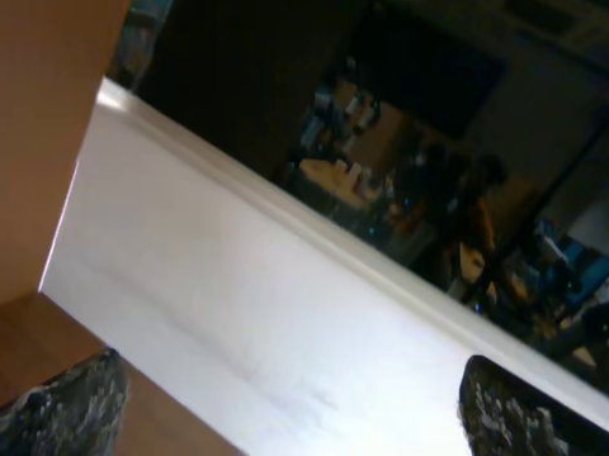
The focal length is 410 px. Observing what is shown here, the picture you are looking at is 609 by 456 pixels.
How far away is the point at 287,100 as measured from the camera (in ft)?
4.191

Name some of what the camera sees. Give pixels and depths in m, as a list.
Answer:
- wall (274, 291): 0.596 m

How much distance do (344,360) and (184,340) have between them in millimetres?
260

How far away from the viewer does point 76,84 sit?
566mm

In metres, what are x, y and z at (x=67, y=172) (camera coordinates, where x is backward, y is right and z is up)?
(-0.645, -0.374, 0.087)

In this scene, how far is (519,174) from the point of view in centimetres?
308.7

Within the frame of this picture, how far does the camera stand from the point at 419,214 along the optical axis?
3.325 meters

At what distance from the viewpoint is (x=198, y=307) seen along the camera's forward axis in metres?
0.639

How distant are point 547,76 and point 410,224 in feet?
4.677

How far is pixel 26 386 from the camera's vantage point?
1.883 feet

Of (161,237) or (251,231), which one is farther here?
(161,237)

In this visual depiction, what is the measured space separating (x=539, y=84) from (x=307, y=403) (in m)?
3.158

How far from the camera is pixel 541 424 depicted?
0.224 feet

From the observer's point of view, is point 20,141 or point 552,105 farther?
point 552,105

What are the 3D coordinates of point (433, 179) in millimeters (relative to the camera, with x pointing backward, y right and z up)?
(-3259, 1015, 386)

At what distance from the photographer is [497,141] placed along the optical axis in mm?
3086

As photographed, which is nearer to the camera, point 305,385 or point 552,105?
point 305,385

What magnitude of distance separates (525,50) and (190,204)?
10.356 ft
